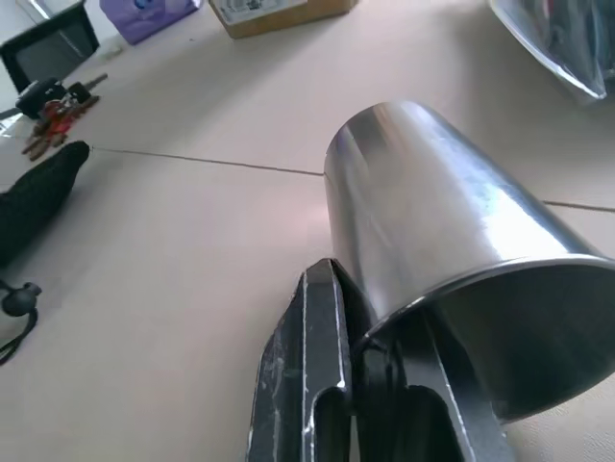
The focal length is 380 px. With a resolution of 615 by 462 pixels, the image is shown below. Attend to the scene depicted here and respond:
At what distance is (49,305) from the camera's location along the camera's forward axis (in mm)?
208

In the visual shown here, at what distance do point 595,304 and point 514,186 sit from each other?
27 mm

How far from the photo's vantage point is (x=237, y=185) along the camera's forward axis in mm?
206

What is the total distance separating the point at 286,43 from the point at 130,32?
390 millimetres

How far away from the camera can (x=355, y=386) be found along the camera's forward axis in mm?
63

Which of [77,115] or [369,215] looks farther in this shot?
[77,115]

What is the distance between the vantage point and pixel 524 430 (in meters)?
0.082

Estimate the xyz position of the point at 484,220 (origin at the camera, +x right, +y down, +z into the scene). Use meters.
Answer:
(0.031, -0.002, 0.064)

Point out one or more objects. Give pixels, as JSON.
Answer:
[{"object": "metal cup", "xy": [433, 242]}]

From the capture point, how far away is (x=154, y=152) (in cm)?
28.0

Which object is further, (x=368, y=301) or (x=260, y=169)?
(x=260, y=169)

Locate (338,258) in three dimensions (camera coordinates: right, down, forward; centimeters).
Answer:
(0.8, 0.6, 8.6)

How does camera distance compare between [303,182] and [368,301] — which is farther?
[303,182]

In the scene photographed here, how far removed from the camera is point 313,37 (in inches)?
11.44

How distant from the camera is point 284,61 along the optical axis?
28.5 cm

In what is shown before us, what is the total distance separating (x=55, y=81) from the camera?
0.509m

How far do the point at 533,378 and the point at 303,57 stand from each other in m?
0.257

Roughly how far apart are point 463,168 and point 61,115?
0.513 m
